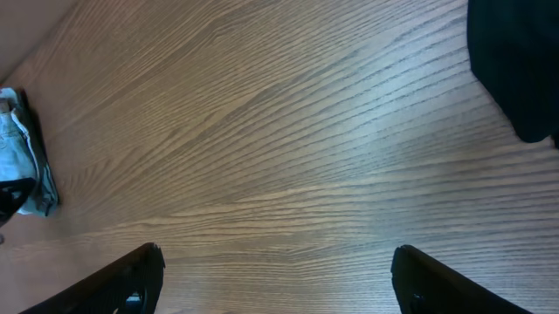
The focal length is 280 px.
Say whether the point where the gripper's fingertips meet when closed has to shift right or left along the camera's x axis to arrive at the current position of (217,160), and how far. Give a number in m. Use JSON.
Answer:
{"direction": "left", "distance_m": 0.079}

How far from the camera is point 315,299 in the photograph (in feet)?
1.145

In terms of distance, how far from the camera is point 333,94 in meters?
0.291

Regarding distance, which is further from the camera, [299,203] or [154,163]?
[154,163]

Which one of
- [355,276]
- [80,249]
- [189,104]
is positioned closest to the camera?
[355,276]

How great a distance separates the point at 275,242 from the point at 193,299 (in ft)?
0.691

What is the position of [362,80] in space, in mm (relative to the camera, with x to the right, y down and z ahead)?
(84, -73, 275)

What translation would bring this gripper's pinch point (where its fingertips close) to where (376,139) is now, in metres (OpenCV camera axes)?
(0.099, -0.052, 0.184)

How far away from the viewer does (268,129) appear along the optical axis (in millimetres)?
335

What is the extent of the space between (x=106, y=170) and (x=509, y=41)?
57.7 centimetres

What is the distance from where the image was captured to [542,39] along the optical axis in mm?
196

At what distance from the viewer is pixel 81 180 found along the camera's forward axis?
0.558 meters

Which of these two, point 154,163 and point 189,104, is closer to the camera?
point 189,104

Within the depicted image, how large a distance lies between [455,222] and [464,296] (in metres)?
0.237

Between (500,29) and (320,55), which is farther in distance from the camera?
(320,55)

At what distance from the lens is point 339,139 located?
0.297m

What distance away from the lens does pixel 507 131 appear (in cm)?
22.9

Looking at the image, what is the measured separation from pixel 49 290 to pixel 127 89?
65.9cm

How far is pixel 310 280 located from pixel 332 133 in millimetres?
184

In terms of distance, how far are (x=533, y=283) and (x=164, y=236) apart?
46.5cm

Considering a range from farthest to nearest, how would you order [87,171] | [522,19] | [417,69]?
[87,171]
[417,69]
[522,19]

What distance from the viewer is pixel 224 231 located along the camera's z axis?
1.314ft

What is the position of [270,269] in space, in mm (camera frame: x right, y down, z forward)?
(-9, 151, 374)

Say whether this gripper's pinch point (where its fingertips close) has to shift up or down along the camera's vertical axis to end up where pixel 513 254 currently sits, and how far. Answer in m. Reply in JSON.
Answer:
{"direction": "down", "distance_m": 0.051}

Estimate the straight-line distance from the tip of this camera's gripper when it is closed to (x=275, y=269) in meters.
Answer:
0.298

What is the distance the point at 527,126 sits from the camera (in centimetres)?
21.9

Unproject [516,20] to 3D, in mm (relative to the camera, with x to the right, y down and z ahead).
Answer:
(172, -98, 202)
